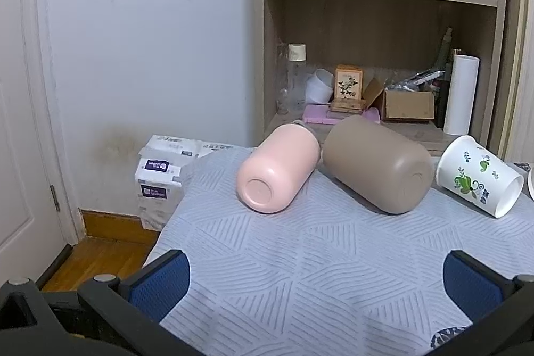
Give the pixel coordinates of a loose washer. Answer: I can't tell, because I don't see any loose washer.
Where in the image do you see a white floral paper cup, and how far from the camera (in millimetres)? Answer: <479, 175>, 381 mm
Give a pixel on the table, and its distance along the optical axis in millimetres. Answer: <307, 258>, 323 mm
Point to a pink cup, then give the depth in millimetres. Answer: <275, 170>, 363 mm
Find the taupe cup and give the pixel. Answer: <376, 164>
